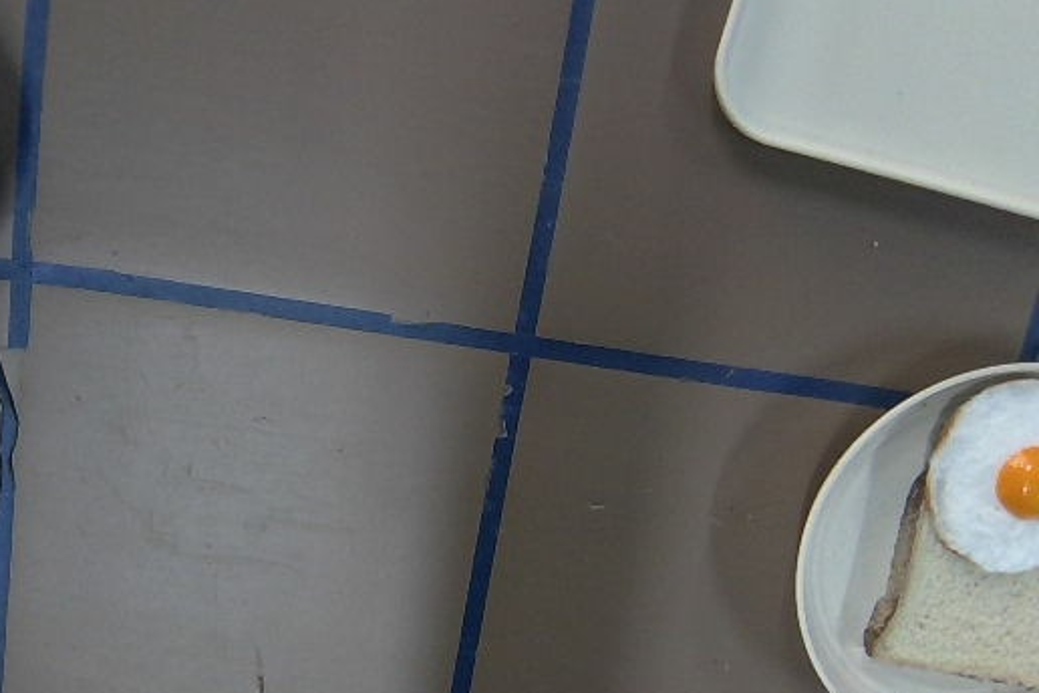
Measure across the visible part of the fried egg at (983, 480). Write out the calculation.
Actual span ≈ 8.5 cm
Opposite edges: (983, 391), (983, 569)
Apparent span = 569 - 391 = 178 px
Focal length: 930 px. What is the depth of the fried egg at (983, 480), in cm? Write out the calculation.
Distance = focal length * actual span / apparent span = 930 * 8.5 / 178 = 44.4 cm
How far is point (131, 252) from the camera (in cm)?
44.1
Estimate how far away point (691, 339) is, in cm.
44.6
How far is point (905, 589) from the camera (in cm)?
45.1
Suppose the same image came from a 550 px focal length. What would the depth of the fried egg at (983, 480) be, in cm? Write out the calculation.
Distance = focal length * actual span / apparent span = 550 * 8.5 / 178 = 26.3 cm
